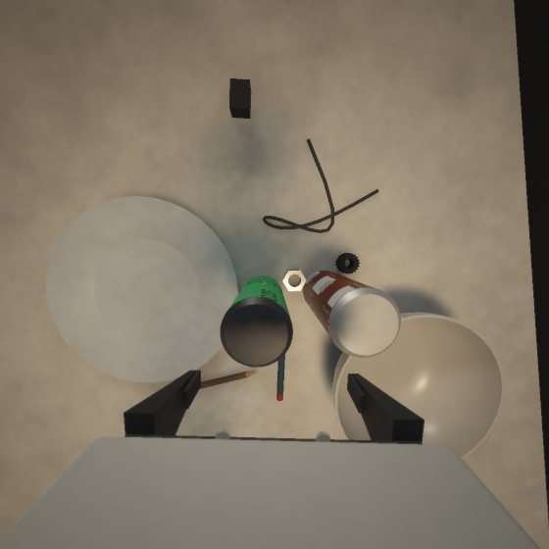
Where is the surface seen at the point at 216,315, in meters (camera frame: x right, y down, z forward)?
(-0.074, 0.051, 0.279)

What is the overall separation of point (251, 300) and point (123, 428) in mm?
315

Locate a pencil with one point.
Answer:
[280,378]

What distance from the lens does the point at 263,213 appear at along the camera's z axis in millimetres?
277

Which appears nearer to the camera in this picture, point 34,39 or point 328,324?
point 328,324

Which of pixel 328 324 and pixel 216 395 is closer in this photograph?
pixel 328 324

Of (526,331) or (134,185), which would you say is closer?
(134,185)

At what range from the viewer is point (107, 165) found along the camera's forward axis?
266mm

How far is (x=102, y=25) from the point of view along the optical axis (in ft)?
0.816

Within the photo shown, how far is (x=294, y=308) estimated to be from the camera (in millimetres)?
292

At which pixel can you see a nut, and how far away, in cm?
(296, 286), 27.6 cm

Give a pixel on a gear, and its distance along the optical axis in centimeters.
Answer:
(352, 263), 27.6 centimeters

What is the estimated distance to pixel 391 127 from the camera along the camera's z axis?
268 mm

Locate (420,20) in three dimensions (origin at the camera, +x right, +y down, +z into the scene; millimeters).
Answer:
(168, -294, 255)

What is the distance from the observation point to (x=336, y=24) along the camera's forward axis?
10.00 inches

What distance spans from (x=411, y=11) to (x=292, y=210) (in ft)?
0.856

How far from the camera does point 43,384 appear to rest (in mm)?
296

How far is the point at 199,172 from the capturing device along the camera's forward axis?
26.9 centimetres

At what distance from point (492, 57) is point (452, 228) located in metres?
0.202

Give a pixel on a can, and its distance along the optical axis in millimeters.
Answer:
[257,324], 155 millimeters

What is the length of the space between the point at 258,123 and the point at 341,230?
0.165m

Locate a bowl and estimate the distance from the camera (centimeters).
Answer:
(430, 381), 29.6 centimeters
